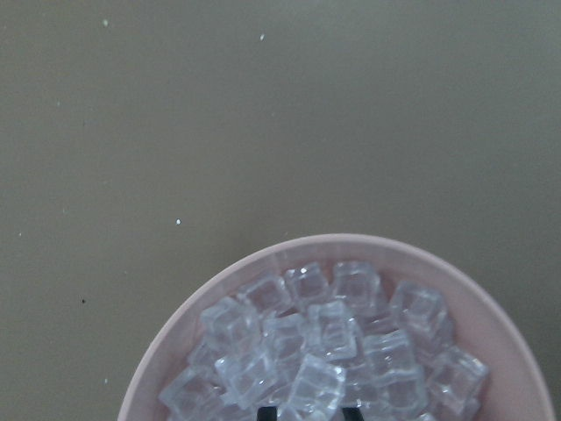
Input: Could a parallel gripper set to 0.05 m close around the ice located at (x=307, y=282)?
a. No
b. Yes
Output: b.
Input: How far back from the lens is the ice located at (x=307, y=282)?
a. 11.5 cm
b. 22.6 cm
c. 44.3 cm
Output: b.
